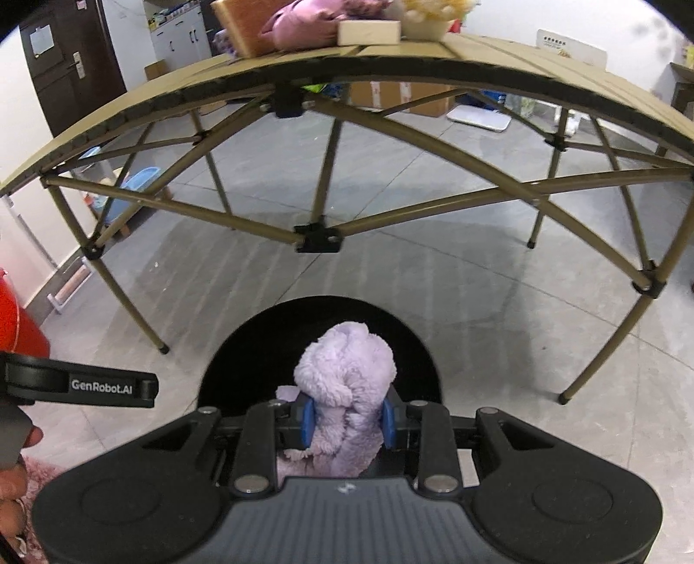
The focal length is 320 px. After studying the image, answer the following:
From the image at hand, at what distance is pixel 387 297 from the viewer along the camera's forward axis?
68.0 centimetres

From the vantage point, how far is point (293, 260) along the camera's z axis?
0.78m

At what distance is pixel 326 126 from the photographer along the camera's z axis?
138.0 centimetres

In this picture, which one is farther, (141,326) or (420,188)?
(420,188)

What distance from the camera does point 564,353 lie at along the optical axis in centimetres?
55.0

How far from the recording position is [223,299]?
723 millimetres

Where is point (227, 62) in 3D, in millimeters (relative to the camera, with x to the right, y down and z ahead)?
(-124, -257, 239)

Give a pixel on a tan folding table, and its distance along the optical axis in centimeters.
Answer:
(391, 61), 12.9 centimeters

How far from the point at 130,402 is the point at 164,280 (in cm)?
78.3

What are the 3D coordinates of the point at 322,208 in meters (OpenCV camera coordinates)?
(-0.028, -0.116, 0.343)

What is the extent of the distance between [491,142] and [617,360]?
1.07 meters

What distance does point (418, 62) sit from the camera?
12.6 cm

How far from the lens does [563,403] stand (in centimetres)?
48.5

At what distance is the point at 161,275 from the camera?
80.8 centimetres

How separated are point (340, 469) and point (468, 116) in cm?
170.6

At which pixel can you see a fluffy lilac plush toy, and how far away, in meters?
(347, 373), 0.120 meters

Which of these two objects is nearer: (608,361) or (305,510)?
(305,510)

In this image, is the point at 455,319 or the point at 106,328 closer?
the point at 455,319

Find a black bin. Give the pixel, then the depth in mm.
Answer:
[243, 369], 331 mm

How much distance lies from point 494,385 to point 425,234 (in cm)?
43.1
